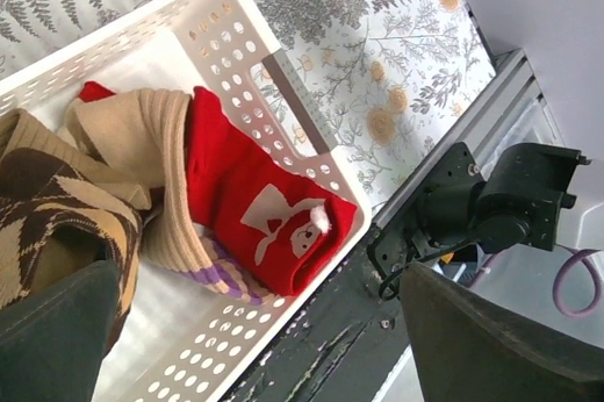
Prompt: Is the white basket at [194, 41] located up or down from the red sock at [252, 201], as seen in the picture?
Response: up

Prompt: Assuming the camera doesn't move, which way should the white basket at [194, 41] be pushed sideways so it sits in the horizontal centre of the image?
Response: right

